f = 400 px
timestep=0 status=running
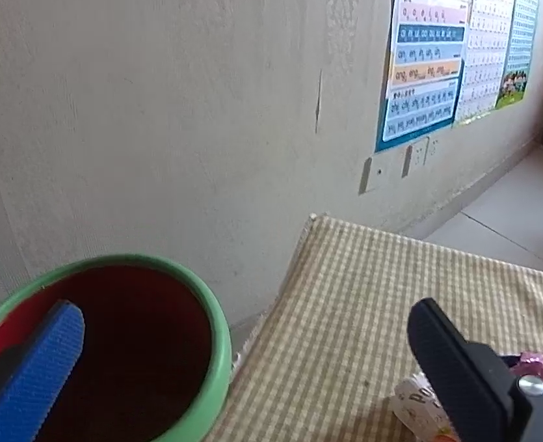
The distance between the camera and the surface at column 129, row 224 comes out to 539 millimetres.
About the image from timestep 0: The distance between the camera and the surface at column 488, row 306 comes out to 405 millimetres.
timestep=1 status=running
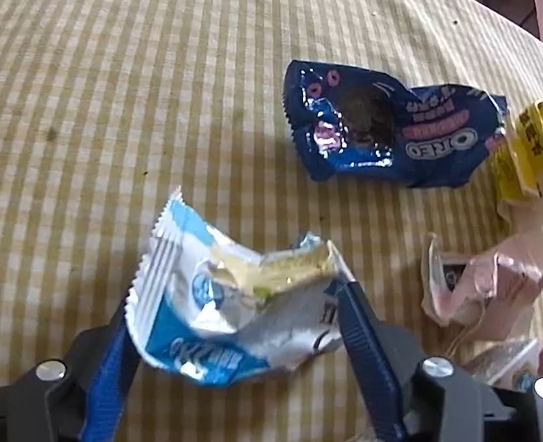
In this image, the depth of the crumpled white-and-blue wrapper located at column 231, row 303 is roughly 114 millimetres.
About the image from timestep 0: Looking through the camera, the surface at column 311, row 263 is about 458 millimetres away.
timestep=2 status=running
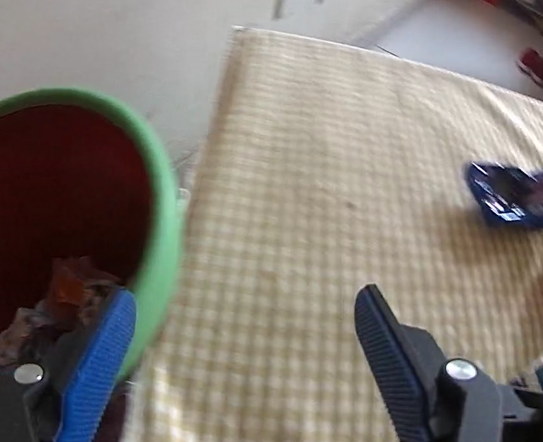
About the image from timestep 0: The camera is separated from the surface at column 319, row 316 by 394 millimetres.
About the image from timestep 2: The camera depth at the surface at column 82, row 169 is 307 millimetres.
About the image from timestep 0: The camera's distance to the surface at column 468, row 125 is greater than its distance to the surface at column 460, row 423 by 1074 millimetres.
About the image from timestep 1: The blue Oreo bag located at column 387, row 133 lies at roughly 191 millimetres from the camera.
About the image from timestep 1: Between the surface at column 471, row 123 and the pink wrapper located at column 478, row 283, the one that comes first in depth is the pink wrapper located at column 478, row 283.
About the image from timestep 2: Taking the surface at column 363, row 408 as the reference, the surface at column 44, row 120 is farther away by 71 millimetres.
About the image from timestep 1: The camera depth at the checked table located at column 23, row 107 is 147 millimetres.
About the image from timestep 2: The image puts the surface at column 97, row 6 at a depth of 399 millimetres.
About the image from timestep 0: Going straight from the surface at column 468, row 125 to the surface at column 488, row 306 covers 929 millimetres.
